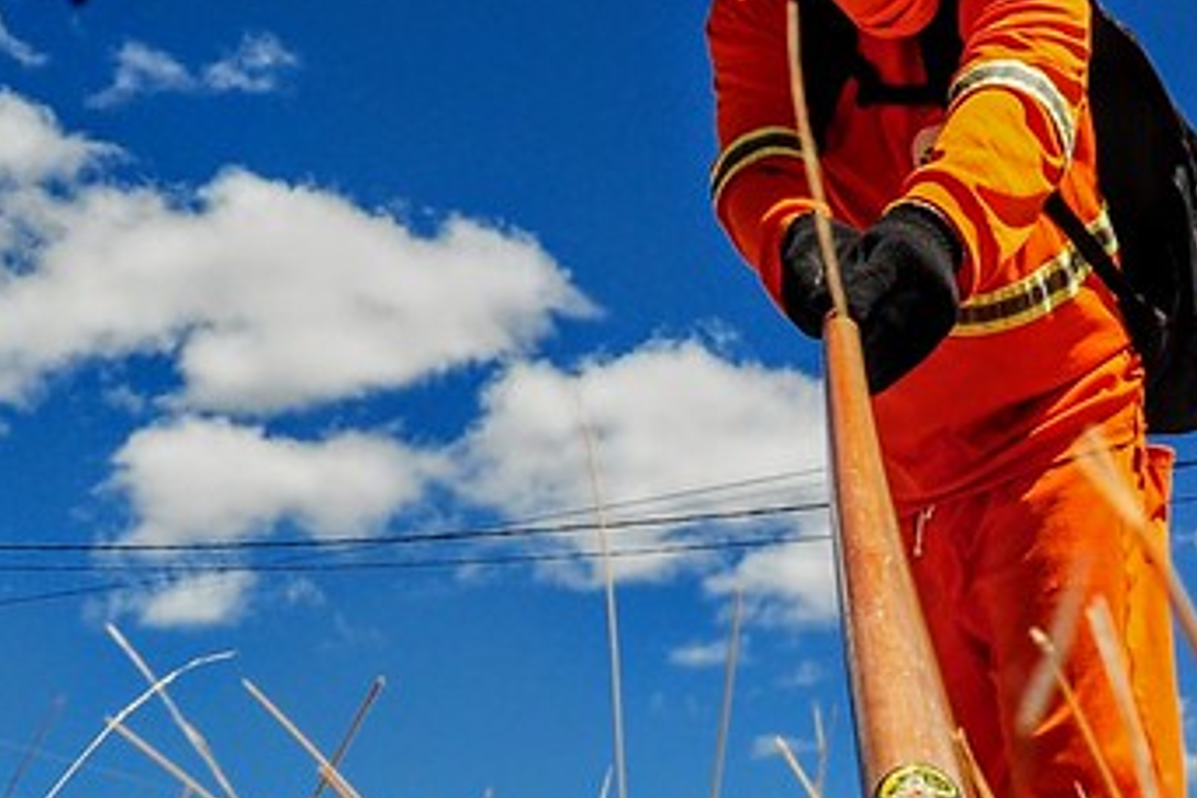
| pixel 1027,551–the black glove @ 901,288 distance | 0.6 m |
| pixel 1090,397–pixel 1181,379 distance | 0.2 m |
| closer: the worker in orange uniform @ 971,358 or the black glove @ 901,288 | the black glove |
| pixel 1023,313 z distance from camera | 3.3 m |
| range to pixel 1027,551 | 3.2 m |
| pixel 1090,397 depth | 3.3 m |
| pixel 1181,379 observed depth | 3.5 m |
